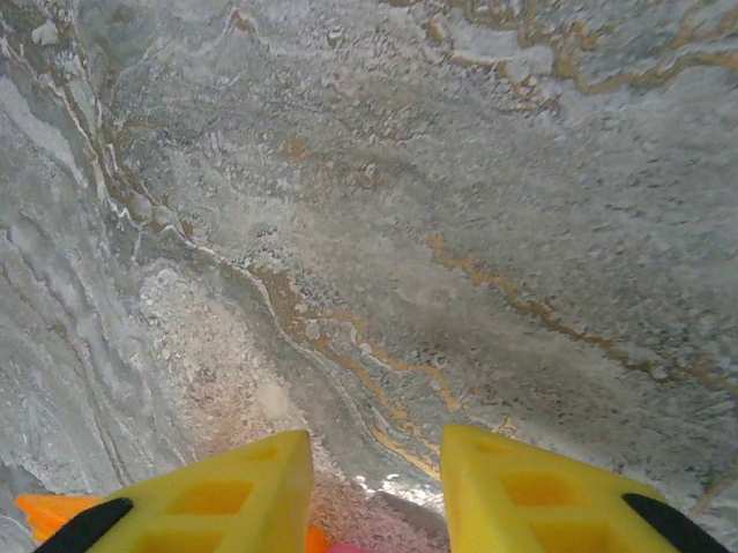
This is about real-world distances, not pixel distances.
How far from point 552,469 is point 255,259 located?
0.10m

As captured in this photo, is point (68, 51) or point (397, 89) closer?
point (397, 89)

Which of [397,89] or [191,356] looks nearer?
[397,89]

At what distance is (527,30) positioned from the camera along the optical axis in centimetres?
9.1

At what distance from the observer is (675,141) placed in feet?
0.27

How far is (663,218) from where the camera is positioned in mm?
85

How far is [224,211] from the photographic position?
0.14 m

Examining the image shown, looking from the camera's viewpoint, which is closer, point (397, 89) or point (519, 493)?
point (519, 493)

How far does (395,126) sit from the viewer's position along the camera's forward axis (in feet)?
0.35

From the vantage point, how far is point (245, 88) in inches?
4.99

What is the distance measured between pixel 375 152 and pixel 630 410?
8.0 centimetres

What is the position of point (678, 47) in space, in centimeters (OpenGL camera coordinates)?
(5.6, 4.1, -8.0)

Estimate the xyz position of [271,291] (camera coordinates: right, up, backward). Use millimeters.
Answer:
(-28, -4, -132)

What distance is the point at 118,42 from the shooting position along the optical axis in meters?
0.15

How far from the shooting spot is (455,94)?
0.10m

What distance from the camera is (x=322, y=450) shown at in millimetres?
131

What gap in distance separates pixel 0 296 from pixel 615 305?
251 mm

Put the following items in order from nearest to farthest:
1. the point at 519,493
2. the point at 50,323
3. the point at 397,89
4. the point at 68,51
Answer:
the point at 519,493, the point at 397,89, the point at 68,51, the point at 50,323

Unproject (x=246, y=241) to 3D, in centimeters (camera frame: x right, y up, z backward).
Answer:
(-3.6, 1.0, -13.4)

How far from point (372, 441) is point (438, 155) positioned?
0.252 feet

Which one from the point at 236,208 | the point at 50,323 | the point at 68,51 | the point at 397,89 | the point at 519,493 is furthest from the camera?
the point at 50,323

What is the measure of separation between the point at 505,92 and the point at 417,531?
0.11 m

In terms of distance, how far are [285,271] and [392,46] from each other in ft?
0.21
